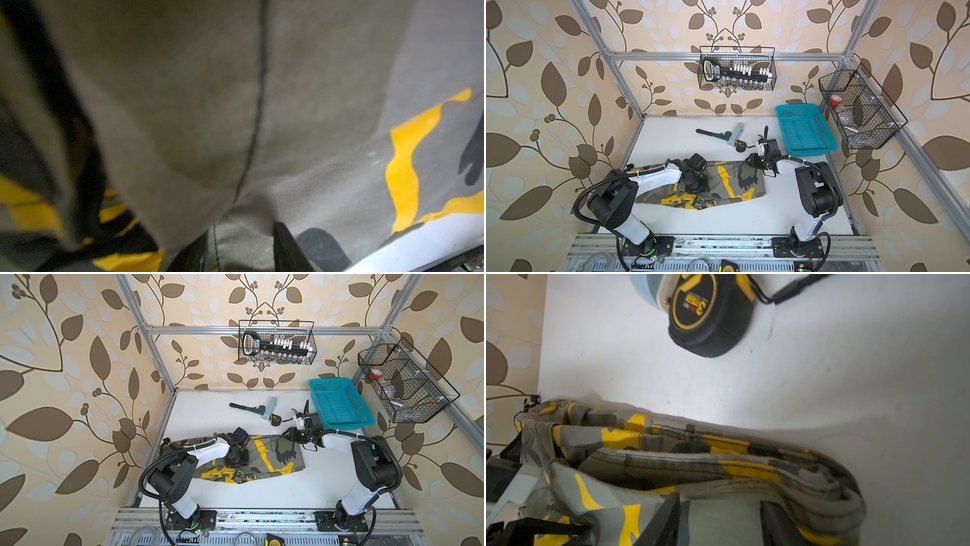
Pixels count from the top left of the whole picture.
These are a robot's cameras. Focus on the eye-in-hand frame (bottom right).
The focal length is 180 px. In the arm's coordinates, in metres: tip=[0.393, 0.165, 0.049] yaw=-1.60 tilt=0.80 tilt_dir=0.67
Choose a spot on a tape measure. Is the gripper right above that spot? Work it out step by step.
Tape measure: at (707, 304)
Going straight down, the gripper lands at: (746, 481)
Gap right in the image ≈ -0.006 m
Gap up in the image ≈ 0.106 m
Image right, in the arm's axes = (cos(yaw), sin(yaw)) = (cos(-1.60), sin(-1.60)) = (-0.029, -1.000)
Image up, in the arm's axes = (-sin(yaw), cos(yaw)) = (1.000, -0.029)
Move = gap right × image right + gap up × image up = -0.006 × (-0.029, -1.000) + 0.106 × (1.000, -0.029) = (0.106, 0.003) m
New position = tip + move = (0.393, 0.165) + (0.106, 0.003) = (0.499, 0.168) m
Distance to move = √(0.106² + 0.003²) = 0.106 m
Lined up (within 0.02 m)? 0.106 ≥ 0.02, so no
